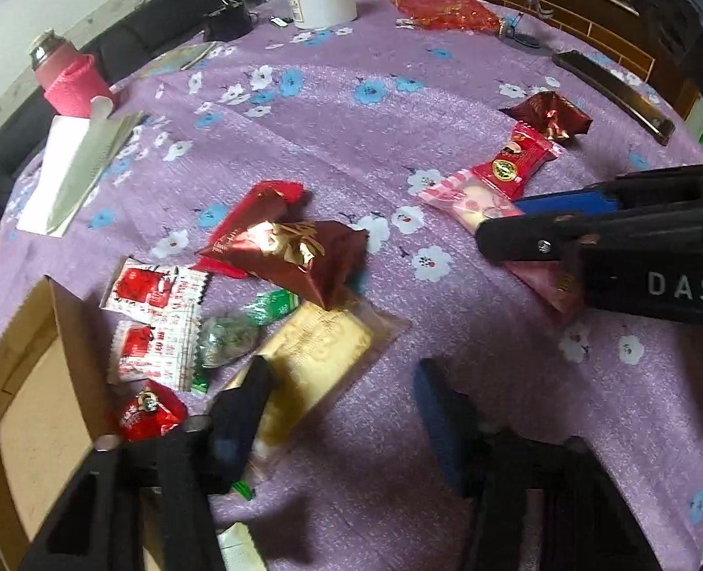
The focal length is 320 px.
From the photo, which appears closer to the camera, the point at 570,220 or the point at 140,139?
the point at 570,220

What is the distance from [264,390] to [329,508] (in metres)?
0.058

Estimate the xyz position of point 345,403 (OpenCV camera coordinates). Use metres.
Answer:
(-0.002, 0.049, 0.124)

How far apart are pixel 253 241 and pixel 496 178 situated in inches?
5.06

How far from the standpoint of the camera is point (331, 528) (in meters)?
0.101

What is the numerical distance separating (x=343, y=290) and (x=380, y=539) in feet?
0.361

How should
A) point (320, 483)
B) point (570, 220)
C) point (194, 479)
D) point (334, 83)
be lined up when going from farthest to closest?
point (334, 83) > point (320, 483) > point (570, 220) > point (194, 479)

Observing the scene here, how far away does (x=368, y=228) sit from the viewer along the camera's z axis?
0.525 feet

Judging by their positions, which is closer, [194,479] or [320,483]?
[194,479]

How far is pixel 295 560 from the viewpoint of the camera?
94 mm

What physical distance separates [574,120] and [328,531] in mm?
264

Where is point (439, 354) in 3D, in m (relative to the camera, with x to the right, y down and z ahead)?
(0.038, 0.029, 0.129)

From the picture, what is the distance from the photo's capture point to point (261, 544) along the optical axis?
0.098 metres

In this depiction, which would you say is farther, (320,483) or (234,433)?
(320,483)

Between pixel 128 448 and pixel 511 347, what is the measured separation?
145 millimetres

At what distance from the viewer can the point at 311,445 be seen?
118 millimetres

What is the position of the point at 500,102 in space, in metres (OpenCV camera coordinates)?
(0.118, -0.144, 0.200)

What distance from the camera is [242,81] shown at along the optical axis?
0.234 m

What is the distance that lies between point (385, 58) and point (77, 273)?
322 millimetres

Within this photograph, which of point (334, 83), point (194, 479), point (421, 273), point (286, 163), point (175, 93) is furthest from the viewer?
point (175, 93)

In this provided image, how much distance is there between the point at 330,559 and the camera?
0.308 feet

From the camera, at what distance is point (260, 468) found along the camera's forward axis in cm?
11.3

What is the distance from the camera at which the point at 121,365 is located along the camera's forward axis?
0.126 m
